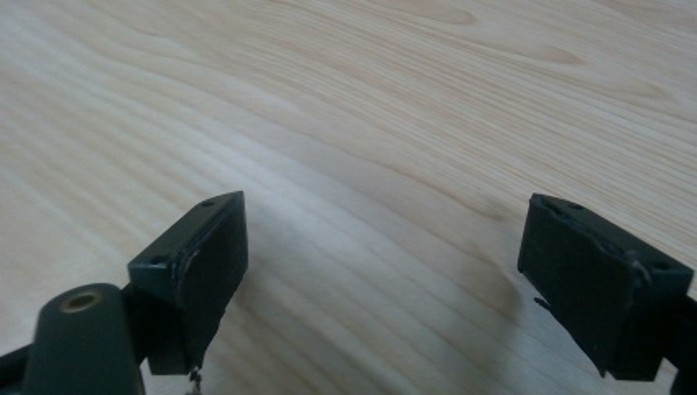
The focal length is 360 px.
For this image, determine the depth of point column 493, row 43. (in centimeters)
16.0 cm
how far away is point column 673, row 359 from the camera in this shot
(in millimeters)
61 mm
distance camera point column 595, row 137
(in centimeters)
13.4 cm
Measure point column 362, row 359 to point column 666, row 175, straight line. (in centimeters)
12.6 cm
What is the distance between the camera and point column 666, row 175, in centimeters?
12.7 cm
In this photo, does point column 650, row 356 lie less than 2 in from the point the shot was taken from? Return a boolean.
false
